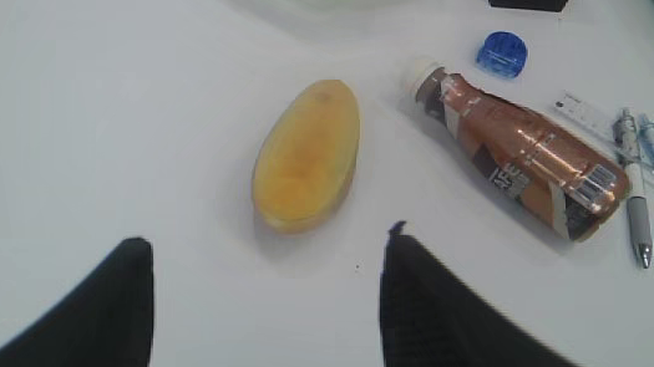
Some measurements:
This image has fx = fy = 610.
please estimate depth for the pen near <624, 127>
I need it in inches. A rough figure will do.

Around 19 in.

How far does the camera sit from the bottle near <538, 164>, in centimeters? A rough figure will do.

The bottle near <538, 164> sits about 40 cm away.

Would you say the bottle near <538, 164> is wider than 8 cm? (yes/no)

No.

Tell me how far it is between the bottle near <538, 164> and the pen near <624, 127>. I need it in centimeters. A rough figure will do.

It comes to 14 cm.

